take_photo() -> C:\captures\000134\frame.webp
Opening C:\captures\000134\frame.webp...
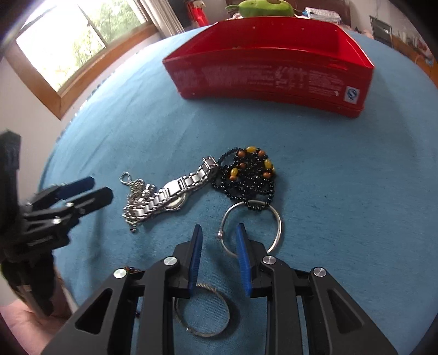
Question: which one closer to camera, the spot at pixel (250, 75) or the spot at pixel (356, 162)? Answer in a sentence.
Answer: Comparing the spot at pixel (250, 75) and the spot at pixel (356, 162), the smaller distance from the camera belongs to the spot at pixel (356, 162).

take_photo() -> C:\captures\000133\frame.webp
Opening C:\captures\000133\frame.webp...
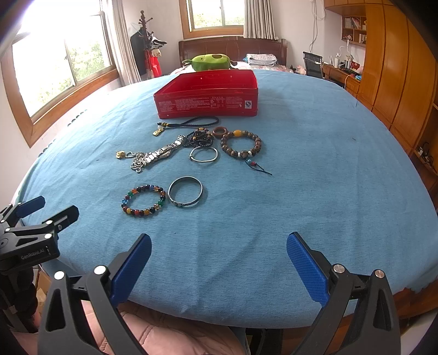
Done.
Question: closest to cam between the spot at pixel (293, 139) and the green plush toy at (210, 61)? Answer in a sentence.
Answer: Between the spot at pixel (293, 139) and the green plush toy at (210, 61), the lens is nearest to the spot at pixel (293, 139).

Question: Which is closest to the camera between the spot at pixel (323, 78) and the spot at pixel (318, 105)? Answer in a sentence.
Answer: Comparing the spot at pixel (323, 78) and the spot at pixel (318, 105), the smaller distance from the camera belongs to the spot at pixel (318, 105).

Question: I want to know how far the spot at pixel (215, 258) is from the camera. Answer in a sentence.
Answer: The distance between the lens and the spot at pixel (215, 258) is 171 millimeters.

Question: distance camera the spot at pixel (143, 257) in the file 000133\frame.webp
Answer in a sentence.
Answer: The distance between the lens and the spot at pixel (143, 257) in the file 000133\frame.webp is 92 millimeters.

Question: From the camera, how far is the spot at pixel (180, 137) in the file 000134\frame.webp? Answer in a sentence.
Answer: The spot at pixel (180, 137) in the file 000134\frame.webp appears at a camera distance of 185 millimeters.

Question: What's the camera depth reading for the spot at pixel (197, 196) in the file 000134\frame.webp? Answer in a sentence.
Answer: Seen from the camera, the spot at pixel (197, 196) in the file 000134\frame.webp lies at a depth of 148 millimeters.

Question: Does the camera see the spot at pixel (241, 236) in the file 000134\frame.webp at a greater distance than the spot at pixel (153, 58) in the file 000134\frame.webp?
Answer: No

